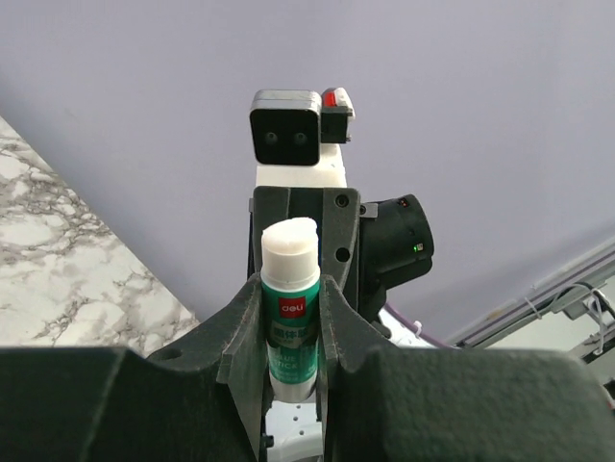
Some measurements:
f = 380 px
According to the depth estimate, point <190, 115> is 0.638 metres from the camera.
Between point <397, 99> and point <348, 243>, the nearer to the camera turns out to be point <348, 243>.
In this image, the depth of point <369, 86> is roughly 0.599 metres.
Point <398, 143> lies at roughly 0.626 metres from the camera.
